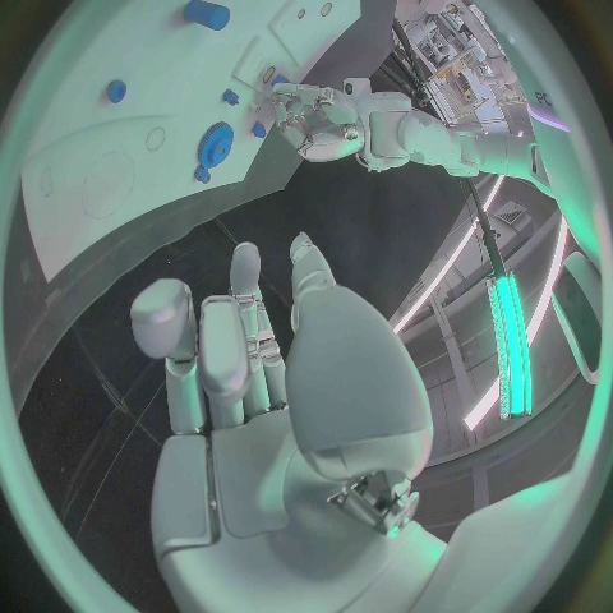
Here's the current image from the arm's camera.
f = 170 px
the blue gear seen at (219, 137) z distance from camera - 18.3 centimeters
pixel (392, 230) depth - 105.1 centimeters
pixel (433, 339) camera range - 231.6 centimeters
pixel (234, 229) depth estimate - 85.4 centimeters
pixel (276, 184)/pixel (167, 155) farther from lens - pixel (276, 184)
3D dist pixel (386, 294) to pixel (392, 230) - 39.1 centimeters
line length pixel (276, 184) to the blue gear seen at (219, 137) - 48.6 centimeters
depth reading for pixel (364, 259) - 111.2 centimeters
